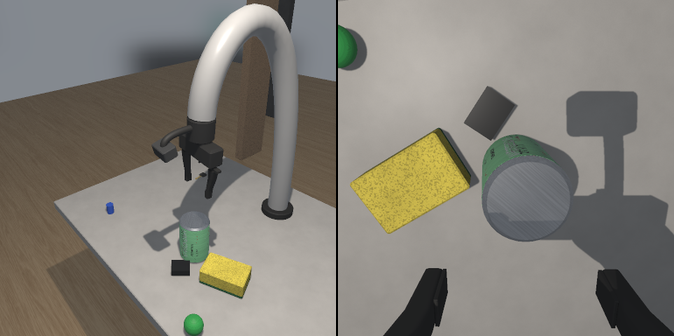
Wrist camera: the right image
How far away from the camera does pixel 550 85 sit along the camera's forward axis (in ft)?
1.041

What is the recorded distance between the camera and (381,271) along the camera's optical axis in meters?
0.362

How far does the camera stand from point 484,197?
0.758ft

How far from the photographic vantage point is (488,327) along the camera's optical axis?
39.7 centimetres

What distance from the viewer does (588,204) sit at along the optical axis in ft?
1.175

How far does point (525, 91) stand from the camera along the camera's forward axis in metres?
0.317

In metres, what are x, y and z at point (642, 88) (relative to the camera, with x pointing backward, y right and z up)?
(-0.326, 0.148, 0.086)

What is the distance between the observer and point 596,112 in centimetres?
32.9

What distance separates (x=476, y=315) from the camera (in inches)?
15.37

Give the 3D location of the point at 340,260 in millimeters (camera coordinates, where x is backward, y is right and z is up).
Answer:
(-355, -203, -114)

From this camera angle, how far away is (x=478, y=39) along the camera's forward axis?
299 mm

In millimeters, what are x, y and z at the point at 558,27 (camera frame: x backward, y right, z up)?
(-302, 53, 143)
